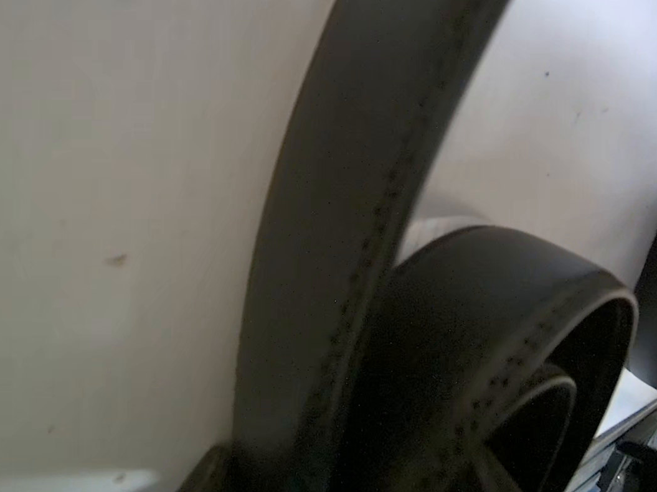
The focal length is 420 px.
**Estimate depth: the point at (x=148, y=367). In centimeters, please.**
around 7.8 centimeters

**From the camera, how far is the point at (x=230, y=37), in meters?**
around 0.062 meters

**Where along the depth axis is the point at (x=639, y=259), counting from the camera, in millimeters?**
around 215 millimeters

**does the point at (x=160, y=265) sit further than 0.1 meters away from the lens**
nope

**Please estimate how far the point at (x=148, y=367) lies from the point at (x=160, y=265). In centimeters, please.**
around 1.9 centimeters

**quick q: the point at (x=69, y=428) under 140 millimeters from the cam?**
yep

